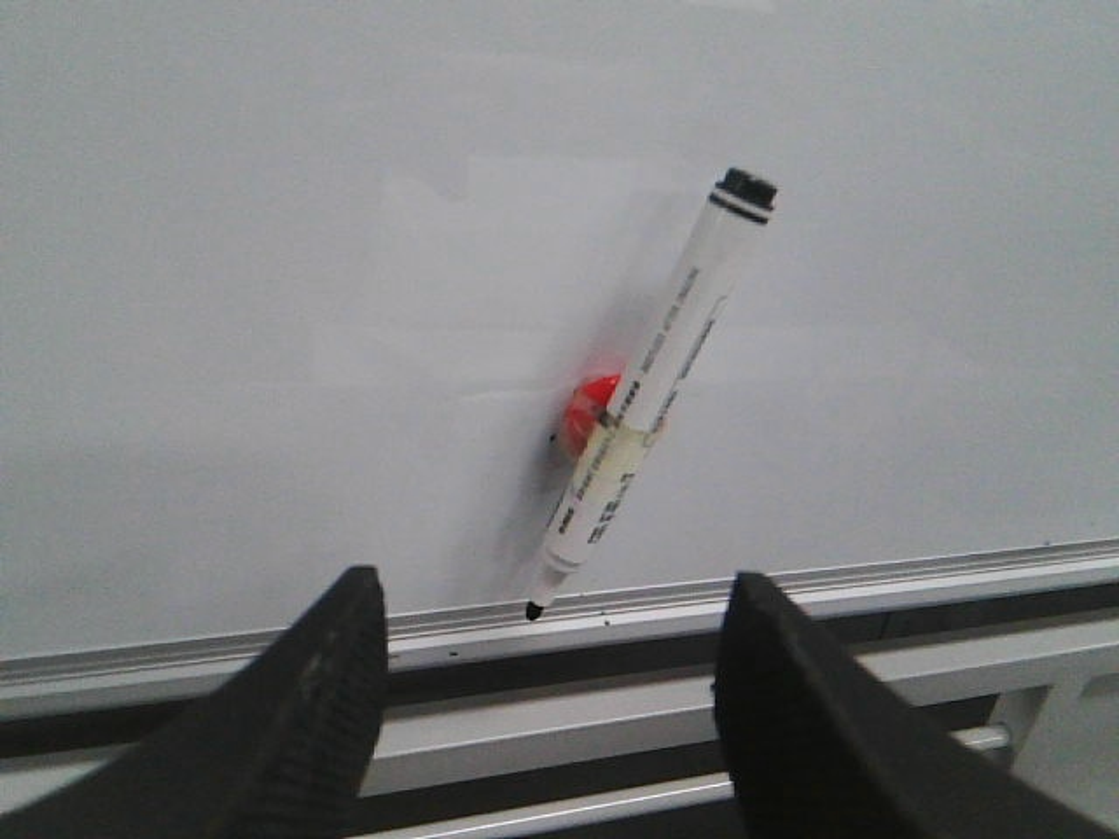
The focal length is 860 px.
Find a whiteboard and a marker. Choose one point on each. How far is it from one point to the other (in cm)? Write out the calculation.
Whiteboard: pixel (327, 249), depth: about 20.4 cm
Marker: pixel (736, 210), depth: about 19.7 cm
Difference across the image: about 9.5 cm
Depth difference = 20.4 - 19.7 = 0.7 cm
Straight-line distance = sqrt(difference across the image^2 + depth difference^2) = sqrt(9.5^2 + 0.7^2) = 9.5 cm
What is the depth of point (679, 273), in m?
0.208
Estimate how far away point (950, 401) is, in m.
0.280
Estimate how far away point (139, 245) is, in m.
0.193
